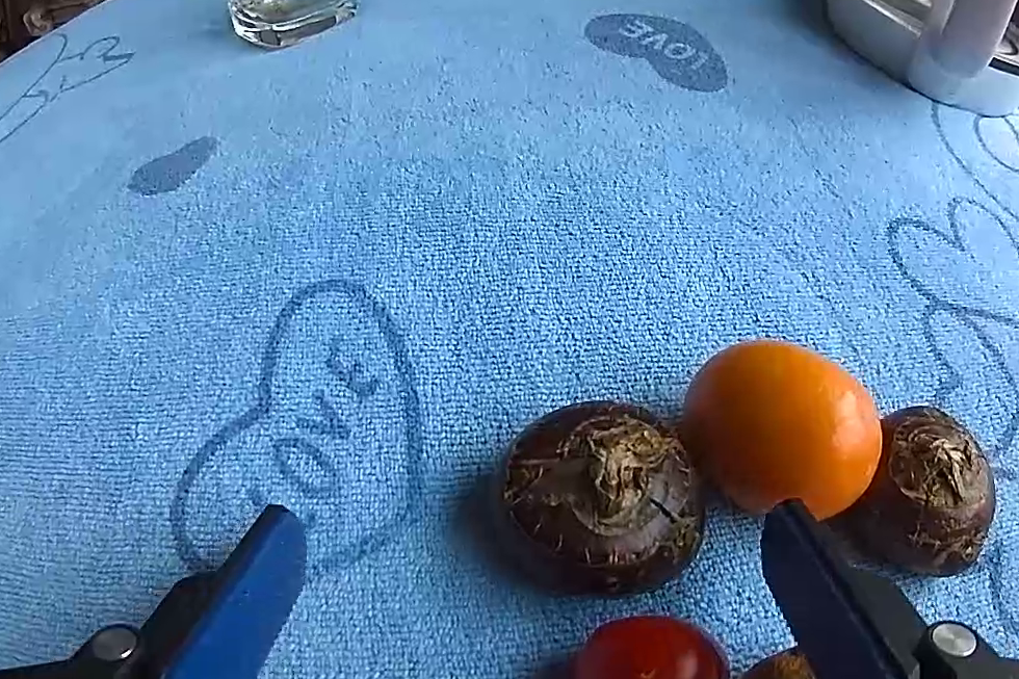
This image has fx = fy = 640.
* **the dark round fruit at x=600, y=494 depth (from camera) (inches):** 4.3
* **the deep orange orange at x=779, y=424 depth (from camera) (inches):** 4.6
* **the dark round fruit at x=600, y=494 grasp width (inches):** 1.5
